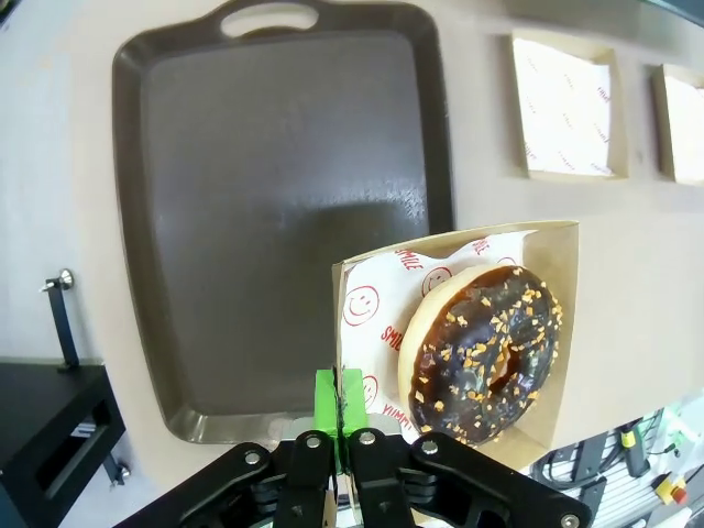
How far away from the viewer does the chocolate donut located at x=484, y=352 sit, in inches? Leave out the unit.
6.4

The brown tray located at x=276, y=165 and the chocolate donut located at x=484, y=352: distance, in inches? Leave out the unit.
9.4

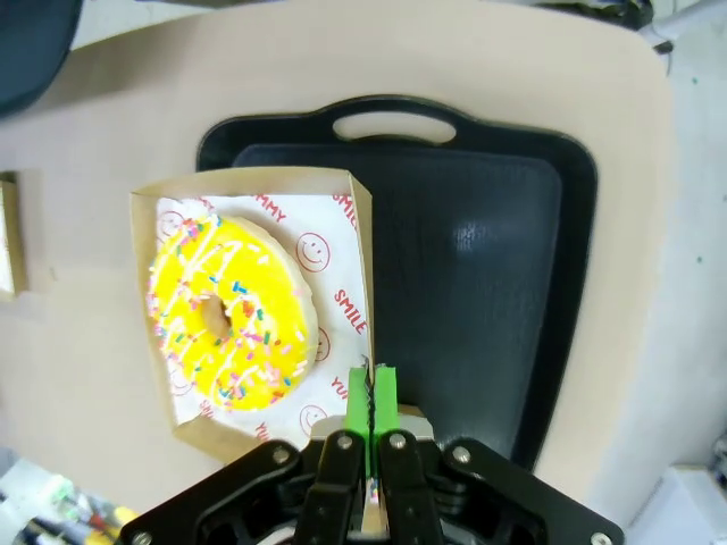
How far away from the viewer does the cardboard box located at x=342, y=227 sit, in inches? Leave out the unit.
6.1

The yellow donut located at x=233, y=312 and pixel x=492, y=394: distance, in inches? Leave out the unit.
9.5

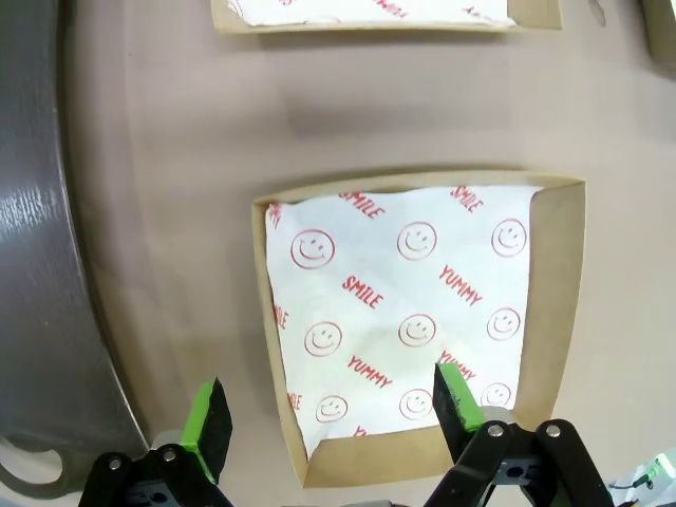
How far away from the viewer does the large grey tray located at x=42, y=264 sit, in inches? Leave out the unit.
6.1

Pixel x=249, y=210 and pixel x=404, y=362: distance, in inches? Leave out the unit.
4.1

